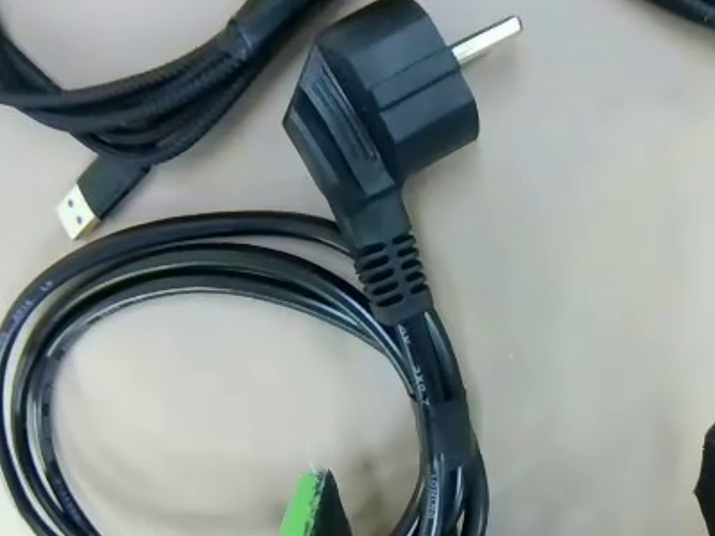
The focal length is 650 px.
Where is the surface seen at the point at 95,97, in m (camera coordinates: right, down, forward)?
(-0.067, -0.044, 0.153)

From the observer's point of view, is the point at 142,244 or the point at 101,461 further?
the point at 101,461

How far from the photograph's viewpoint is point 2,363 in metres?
0.188

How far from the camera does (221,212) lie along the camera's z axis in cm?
17.4

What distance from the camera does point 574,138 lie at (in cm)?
15.4

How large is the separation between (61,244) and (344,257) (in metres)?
0.090

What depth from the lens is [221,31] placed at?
16.1 cm

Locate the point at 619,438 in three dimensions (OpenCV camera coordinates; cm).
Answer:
(7.7, 5.0, 17.6)

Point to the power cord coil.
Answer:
(423, 411)

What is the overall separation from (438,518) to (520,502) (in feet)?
0.142

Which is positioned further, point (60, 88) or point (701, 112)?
point (60, 88)

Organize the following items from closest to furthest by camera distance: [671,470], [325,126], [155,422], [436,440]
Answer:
[325,126]
[436,440]
[671,470]
[155,422]

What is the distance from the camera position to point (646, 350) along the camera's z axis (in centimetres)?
16.7

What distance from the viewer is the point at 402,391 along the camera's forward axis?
7.22 inches

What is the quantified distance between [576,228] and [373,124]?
0.210ft

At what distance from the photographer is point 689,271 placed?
158 millimetres

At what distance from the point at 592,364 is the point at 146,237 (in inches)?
5.08

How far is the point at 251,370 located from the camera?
190 millimetres
